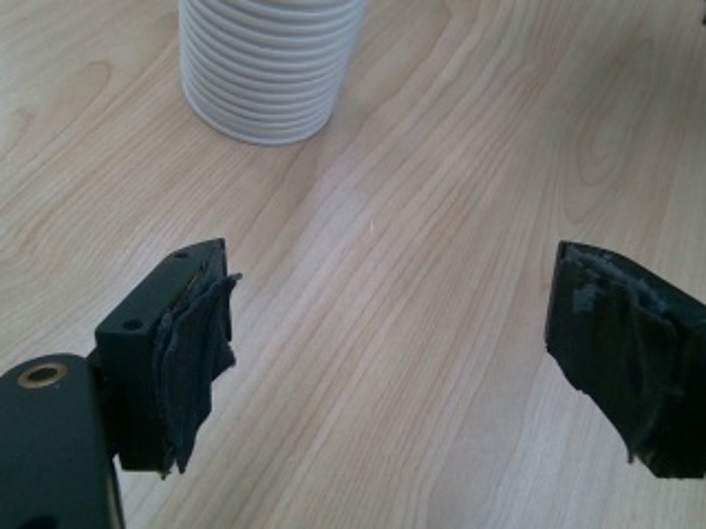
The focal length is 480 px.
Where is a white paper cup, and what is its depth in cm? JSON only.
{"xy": [265, 49], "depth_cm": 17.3}
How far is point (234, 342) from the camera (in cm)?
17.2
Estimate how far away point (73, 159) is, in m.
0.19
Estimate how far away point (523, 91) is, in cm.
27.8
